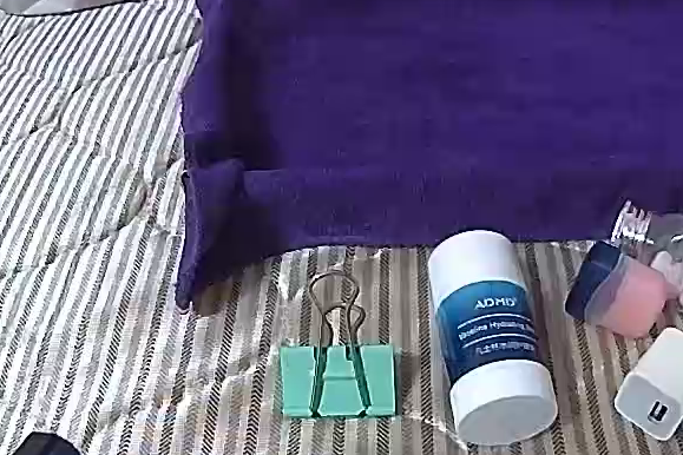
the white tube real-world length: 8.2 centimetres
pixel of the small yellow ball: no small yellow ball in this image
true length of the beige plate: beige plate not found
